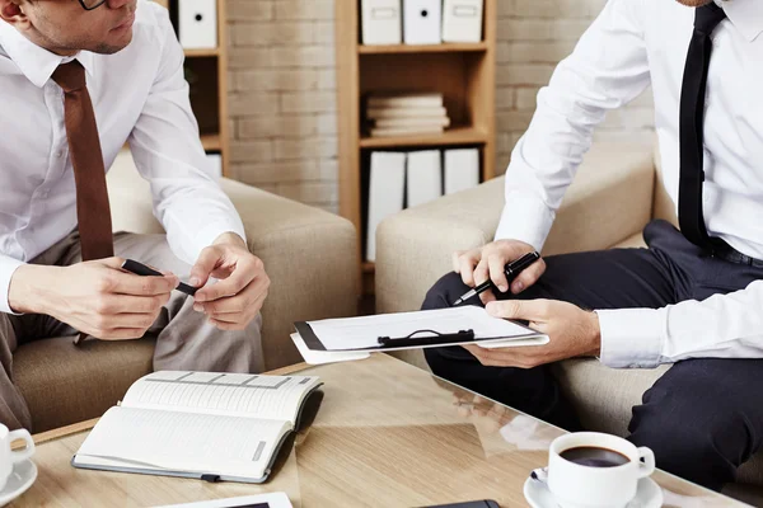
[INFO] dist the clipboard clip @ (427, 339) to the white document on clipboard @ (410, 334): 0.03 m
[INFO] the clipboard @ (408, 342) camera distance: 1.42 m
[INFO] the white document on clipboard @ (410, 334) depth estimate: 1.45 m
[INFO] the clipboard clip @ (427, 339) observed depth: 1.42 m
